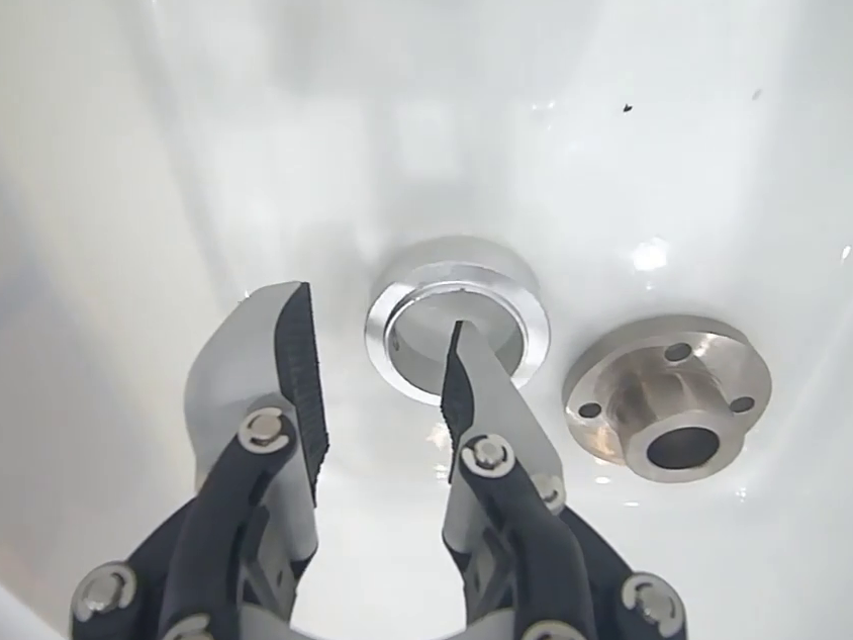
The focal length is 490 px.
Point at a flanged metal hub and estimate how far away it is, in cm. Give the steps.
Position in the image: (635, 392)
Opposite edges: (628, 467), (702, 318)
Size in pixels = √((702 − 628)² + (467 − 318)²) = 166 px
Actual size ≈ 4.6 cm
Distance = focal length × actual size / size in pixels = 490 × 4.6 / 166 = 13.6 cm
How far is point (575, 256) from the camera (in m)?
0.12
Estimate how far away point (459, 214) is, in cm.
12.3
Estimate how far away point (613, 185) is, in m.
0.11
